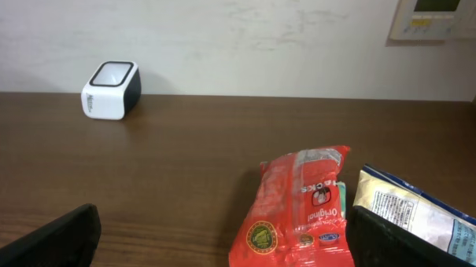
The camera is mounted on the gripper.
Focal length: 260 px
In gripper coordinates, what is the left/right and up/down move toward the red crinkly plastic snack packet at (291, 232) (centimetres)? The gripper should go 5.6 centimetres to the right and 9.3 centimetres down.
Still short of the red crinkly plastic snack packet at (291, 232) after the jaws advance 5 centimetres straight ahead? yes
